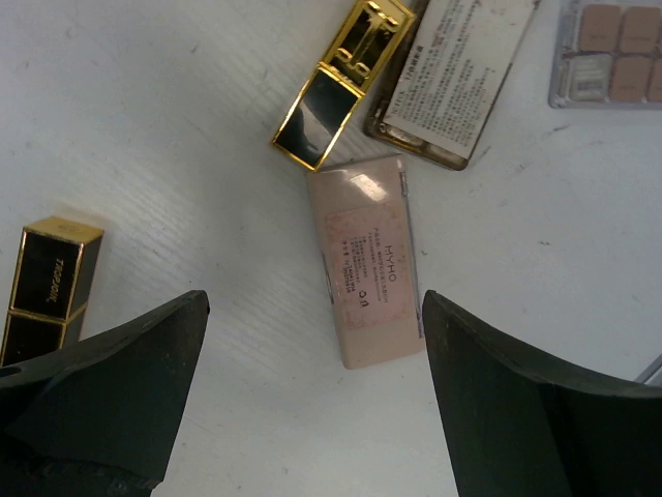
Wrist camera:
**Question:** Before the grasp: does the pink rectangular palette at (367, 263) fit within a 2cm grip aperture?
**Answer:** No

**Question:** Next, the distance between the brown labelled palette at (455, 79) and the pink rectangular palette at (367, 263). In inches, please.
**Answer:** Roughly 3.6in.

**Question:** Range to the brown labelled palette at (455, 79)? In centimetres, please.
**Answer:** Roughly 17.7cm.

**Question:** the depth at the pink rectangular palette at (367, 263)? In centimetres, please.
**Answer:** The camera is 19.7cm from the pink rectangular palette at (367, 263).

